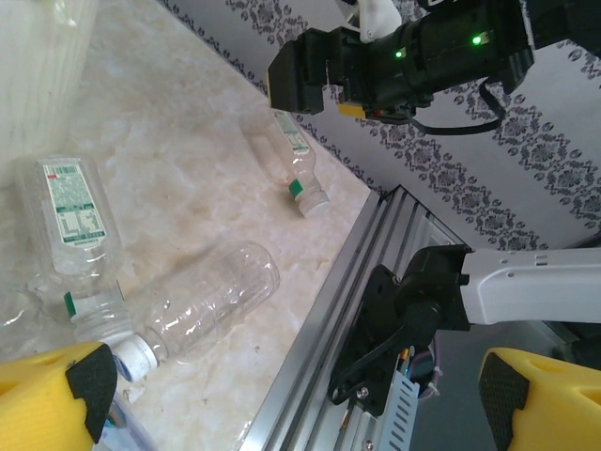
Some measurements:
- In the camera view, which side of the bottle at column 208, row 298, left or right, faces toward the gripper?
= right
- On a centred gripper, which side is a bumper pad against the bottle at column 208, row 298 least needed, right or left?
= right
